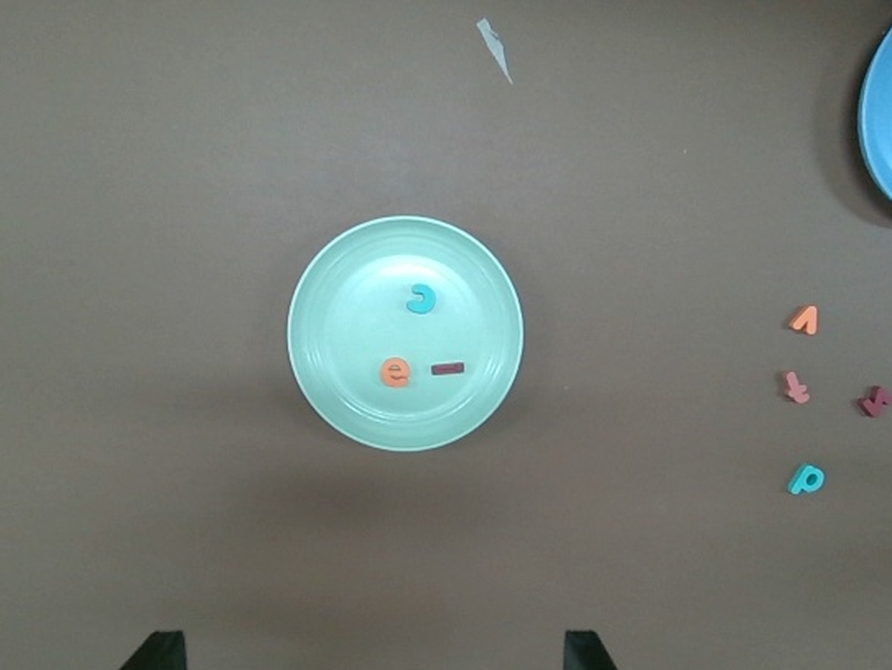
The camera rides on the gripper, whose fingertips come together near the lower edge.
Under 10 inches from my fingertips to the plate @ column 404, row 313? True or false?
False

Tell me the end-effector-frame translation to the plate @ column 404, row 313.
Left by 0.1 inches / up by 4.1 inches / forward by 15.6 inches

